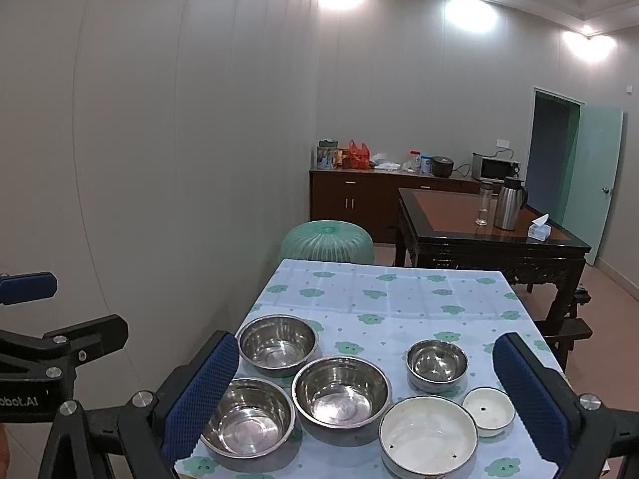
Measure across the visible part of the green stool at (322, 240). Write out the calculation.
Physical size ~ 51.4 cm
Edges: (283, 238), (372, 243)
Apparent size = sqrt((372 - 283)**2 + (243 - 238)**2) = 89 px
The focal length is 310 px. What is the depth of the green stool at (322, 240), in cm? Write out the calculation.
Distance from the camera = focal length * physical size / apparent size = 310 * 51.4 / 89 = 179.0 cm
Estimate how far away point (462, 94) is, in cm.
309.9
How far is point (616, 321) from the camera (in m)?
1.960
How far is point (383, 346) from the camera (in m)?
0.695
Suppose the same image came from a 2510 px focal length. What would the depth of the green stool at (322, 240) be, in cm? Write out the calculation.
Distance from the camera = focal length * physical size / apparent size = 2510 * 51.4 / 89 = 1449.6 cm
